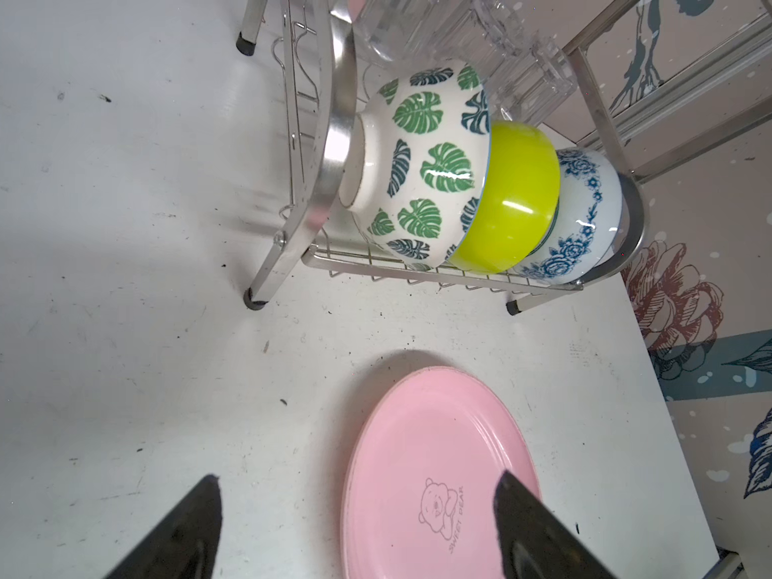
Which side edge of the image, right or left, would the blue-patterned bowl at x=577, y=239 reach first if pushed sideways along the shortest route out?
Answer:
Right
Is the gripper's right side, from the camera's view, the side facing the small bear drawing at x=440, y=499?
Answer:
Yes
